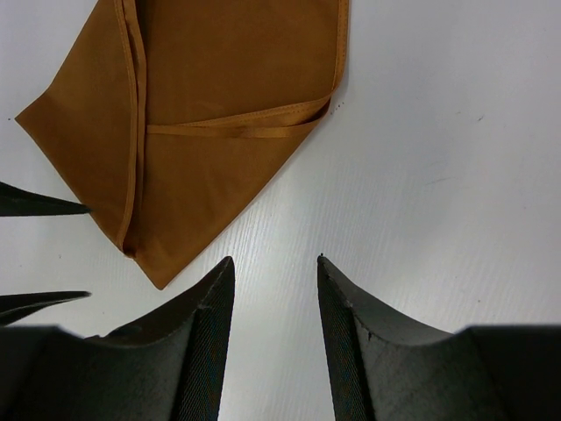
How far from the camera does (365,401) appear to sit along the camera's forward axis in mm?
73

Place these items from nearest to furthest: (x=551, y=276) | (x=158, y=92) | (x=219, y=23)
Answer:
(x=551, y=276) < (x=219, y=23) < (x=158, y=92)

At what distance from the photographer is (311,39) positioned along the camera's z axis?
28.4 cm

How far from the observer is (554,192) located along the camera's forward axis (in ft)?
0.816

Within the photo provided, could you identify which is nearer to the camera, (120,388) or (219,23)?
(120,388)

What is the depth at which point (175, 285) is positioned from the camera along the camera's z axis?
0.358m

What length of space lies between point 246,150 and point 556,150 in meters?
0.240

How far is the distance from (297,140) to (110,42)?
21.9 cm

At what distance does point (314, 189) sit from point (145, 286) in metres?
0.213

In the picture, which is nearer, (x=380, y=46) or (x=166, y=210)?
(x=380, y=46)

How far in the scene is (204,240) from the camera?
33.8 cm

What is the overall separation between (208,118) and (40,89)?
0.706ft

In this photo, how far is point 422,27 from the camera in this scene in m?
0.260

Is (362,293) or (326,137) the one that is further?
(326,137)

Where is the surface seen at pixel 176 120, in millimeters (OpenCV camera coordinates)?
(-99, -88, 330)

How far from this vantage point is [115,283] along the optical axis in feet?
1.252

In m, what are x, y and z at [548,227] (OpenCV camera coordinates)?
(0.201, 0.012, 0.253)

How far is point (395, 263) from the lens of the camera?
289mm

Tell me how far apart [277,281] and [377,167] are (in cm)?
13.8

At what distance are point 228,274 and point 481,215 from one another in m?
0.222

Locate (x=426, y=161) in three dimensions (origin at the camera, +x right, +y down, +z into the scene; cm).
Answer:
(11.8, -3.9, 27.2)

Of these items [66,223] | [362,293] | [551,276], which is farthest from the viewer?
[66,223]

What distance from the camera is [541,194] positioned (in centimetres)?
25.1
